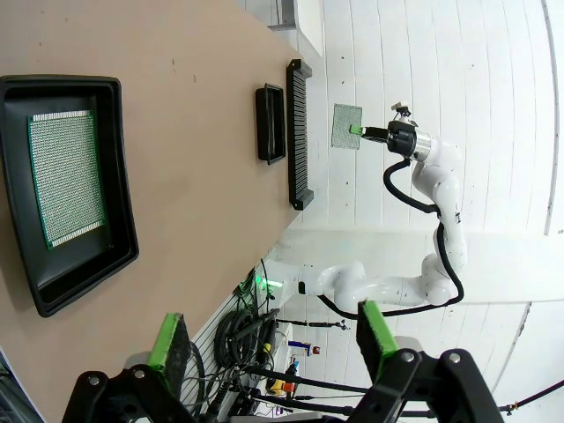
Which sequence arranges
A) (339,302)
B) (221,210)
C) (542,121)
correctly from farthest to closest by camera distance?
(542,121) > (339,302) > (221,210)

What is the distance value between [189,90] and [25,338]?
392 mm

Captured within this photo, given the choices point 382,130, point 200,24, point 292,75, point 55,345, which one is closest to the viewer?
point 55,345

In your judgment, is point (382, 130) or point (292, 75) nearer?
point (382, 130)

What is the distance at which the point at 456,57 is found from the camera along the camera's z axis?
173.7cm

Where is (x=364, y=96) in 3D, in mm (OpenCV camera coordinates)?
(557, -799, 1992)

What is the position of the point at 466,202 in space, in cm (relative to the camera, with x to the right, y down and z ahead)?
(126.2, -9.0, 192.2)

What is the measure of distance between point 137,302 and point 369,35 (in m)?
2.16

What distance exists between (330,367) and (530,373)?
200.0 cm

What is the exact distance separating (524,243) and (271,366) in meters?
1.96

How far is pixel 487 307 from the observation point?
206.9 cm

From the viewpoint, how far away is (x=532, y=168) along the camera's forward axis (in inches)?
68.38

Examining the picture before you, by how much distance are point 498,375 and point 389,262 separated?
5.546ft

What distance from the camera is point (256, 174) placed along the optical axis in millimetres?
729

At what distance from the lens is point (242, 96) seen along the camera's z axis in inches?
24.52

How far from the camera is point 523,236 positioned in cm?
183.1

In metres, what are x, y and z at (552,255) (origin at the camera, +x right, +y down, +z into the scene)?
(2.054, 0.300, 1.766)

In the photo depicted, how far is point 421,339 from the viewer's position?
2.23 m

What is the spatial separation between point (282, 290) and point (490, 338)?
212.8 cm

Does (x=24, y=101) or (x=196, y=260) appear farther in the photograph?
(x=196, y=260)

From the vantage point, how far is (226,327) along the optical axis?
0.90 metres

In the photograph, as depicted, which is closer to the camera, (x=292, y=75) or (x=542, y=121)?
(x=292, y=75)

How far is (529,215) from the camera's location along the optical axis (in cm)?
180.7
